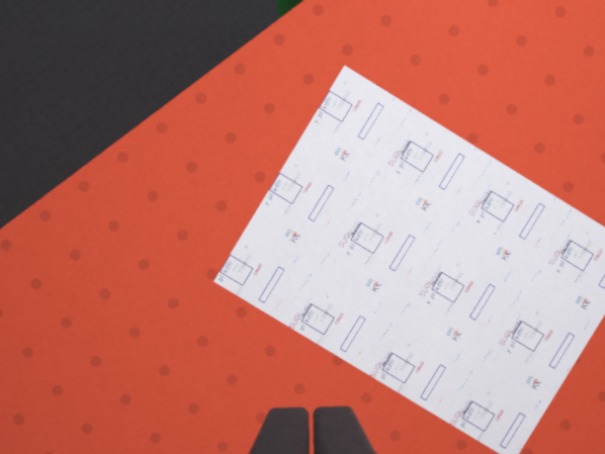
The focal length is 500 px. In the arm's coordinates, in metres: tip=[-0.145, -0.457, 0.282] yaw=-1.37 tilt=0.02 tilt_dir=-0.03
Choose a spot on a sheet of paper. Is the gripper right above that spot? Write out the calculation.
Sheet of paper: pixel (428, 264)
Where the gripper would land: (306, 314)
Error right in the image ≈ 0.102 m
Error up in the image ≈ 0.040 m
Image right, in the arm's axes = (cos(yaw), sin(yaw)) = (cos(-1.37), sin(-1.37)) = (0.199, -0.980)
Image up, in the arm's axes = (-sin(yaw), cos(yaw)) = (0.980, 0.199)
Move = error right · image right + error up · image up = 0.102 · (0.199, -0.980) + 0.040 · (0.980, 0.199) = (0.059, -0.092) m
New position = tip + move = (-0.145, -0.457) + (0.059, -0.092) = (-0.086, -0.549) m
Length of the move = √(0.059² + (-0.092)²) = 0.109 m
Lined up (within 0.02 m)? 0.109 ≥ 0.02, so no
